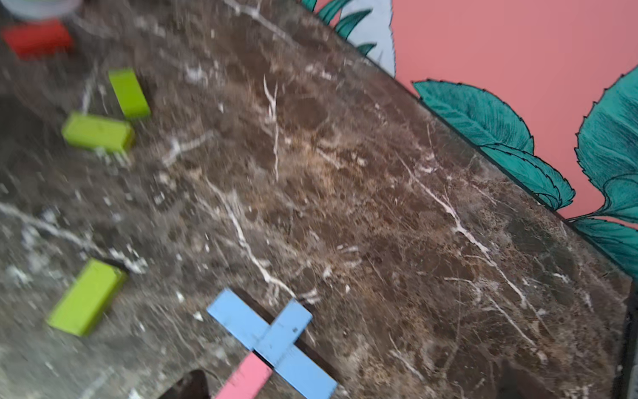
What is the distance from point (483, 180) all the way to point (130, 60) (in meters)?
0.54

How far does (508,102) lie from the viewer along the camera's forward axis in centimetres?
42.4

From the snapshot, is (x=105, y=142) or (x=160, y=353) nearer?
(x=160, y=353)

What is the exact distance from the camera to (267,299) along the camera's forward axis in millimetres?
323

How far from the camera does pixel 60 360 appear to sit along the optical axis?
27.7 centimetres

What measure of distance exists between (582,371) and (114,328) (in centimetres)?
55.6

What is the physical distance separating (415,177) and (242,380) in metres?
0.33

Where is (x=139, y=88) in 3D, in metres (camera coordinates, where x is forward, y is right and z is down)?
(0.399, -0.223, -0.128)

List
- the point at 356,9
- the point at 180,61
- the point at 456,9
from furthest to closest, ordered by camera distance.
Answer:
the point at 356,9 → the point at 180,61 → the point at 456,9

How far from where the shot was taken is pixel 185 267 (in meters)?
0.33

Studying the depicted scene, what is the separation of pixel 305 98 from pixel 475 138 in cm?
30.3

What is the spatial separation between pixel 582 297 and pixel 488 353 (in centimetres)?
19.2

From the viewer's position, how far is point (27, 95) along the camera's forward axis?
387mm

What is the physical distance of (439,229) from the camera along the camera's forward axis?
1.285 feet

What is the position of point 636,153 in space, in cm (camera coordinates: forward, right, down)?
(34.8, 43.3, -5.9)

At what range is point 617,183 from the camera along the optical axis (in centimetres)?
38.1

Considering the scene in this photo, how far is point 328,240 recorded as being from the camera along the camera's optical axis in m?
0.36

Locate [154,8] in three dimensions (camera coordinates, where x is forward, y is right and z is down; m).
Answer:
(0.481, -0.244, -0.266)

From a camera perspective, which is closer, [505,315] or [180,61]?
[505,315]

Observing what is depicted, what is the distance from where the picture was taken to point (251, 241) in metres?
0.35

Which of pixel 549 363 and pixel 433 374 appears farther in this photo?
pixel 549 363

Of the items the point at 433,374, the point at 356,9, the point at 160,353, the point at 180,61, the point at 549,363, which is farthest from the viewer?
the point at 356,9

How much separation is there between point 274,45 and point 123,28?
20.7 cm
